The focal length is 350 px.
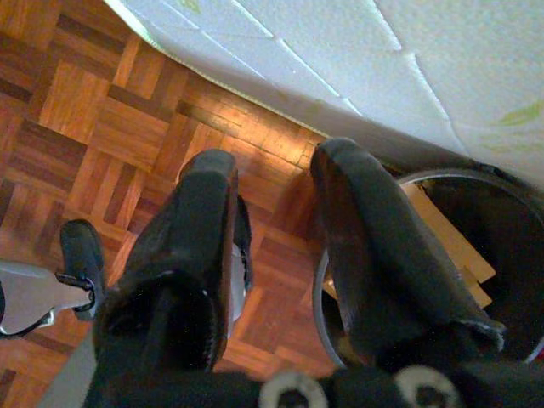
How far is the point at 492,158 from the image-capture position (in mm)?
315

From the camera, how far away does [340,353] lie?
404 mm

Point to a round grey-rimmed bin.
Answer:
[501,204]

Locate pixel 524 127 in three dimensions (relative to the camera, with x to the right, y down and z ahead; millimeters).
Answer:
(163, -46, 221)

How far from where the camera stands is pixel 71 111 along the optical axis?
0.632 metres

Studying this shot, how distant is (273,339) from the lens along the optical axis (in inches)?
27.32

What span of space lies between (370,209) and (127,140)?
65.4 cm

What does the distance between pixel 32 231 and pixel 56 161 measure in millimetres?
145

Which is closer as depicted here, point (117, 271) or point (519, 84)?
point (519, 84)

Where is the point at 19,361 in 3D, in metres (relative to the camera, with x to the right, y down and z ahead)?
(-0.497, 0.318, 0.678)

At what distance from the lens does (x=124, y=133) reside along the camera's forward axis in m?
0.639

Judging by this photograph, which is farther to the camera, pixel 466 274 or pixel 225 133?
pixel 225 133

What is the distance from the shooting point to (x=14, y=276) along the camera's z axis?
41.4cm

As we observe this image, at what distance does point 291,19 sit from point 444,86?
104mm

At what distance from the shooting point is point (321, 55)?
0.250 m

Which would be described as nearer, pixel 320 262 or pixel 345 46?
pixel 345 46

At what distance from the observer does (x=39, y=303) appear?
18.40 inches

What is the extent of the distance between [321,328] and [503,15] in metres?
0.350
